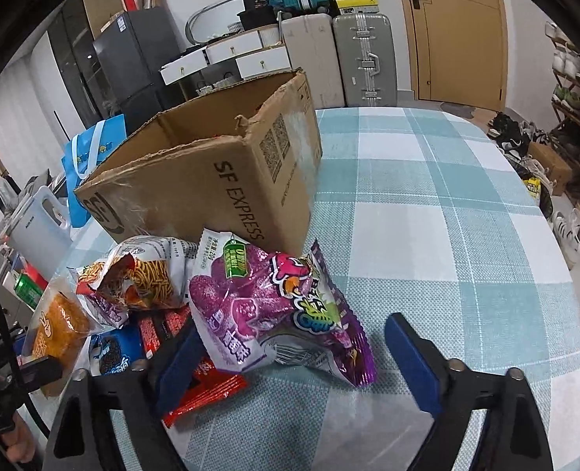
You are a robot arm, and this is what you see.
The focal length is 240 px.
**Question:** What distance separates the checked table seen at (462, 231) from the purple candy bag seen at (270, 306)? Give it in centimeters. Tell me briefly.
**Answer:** About 16.1 centimeters, straight-line.

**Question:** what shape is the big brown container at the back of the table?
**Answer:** rectangular box, open on top

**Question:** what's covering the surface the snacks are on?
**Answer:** a checked cloth

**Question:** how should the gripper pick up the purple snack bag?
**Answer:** Pinch it gently by a crimped edge so the contents don't get crushed.

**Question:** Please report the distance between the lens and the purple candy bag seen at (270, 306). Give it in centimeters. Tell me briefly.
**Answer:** Looks like 9.5 centimeters.

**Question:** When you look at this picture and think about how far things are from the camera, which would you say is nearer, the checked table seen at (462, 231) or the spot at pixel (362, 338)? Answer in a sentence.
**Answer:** The spot at pixel (362, 338) is in front.

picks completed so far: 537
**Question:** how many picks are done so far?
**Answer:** 537 picks are done so far.

